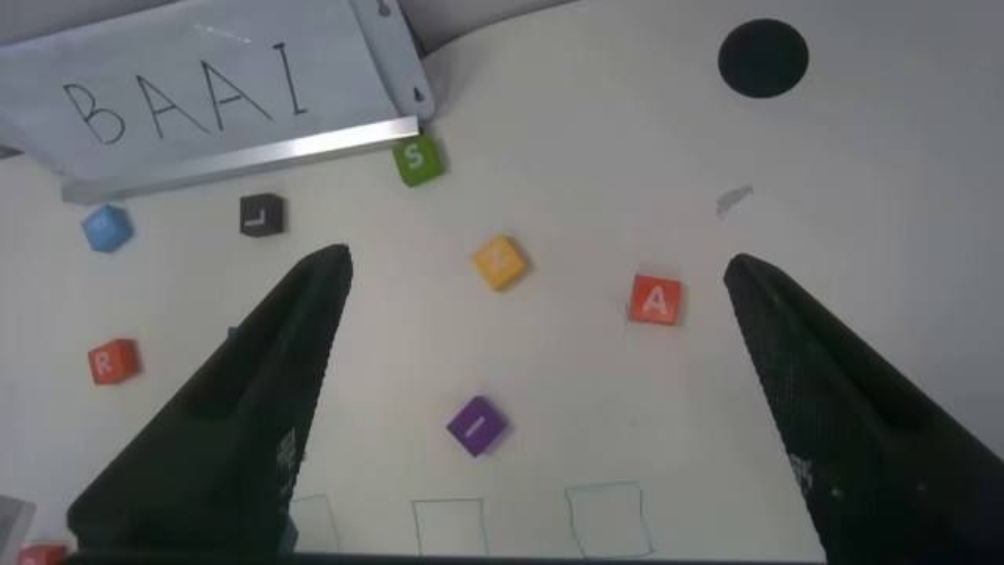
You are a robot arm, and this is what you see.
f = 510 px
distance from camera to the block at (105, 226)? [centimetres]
About 42.9 cm from the camera.

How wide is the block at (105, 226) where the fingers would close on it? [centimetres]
My estimate is 3.6 cm.

